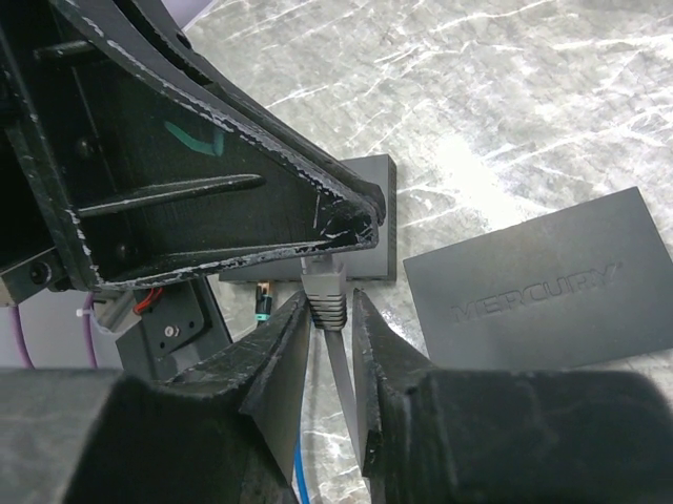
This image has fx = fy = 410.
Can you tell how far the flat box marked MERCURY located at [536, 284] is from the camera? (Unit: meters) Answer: Approximately 0.271 m
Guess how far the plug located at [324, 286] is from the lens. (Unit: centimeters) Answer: Approximately 13.3 cm
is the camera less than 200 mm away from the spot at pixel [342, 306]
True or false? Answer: True
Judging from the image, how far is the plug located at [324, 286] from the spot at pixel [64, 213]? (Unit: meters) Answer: Approximately 0.075 m
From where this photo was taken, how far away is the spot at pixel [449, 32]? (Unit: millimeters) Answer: Approximately 358 mm
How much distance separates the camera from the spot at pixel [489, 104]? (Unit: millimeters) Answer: Approximately 332 mm
